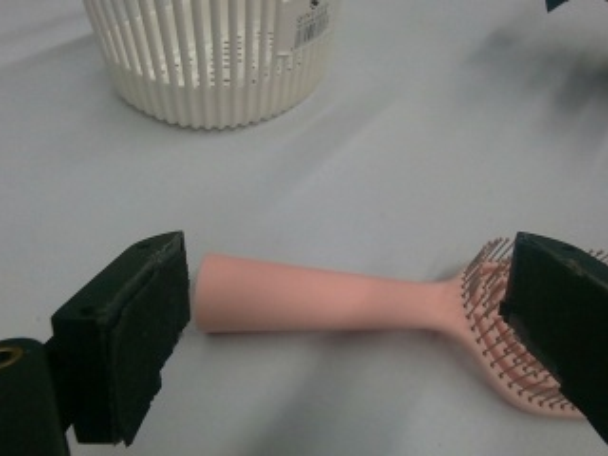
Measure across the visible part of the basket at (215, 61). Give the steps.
Actual size: about 12.8 cm
Opposite edges: (107, 64), (325, 64)
Apparent size = 325 - 107 = 218 px
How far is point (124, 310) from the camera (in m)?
0.068
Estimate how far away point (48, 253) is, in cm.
18.4
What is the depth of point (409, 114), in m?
0.286
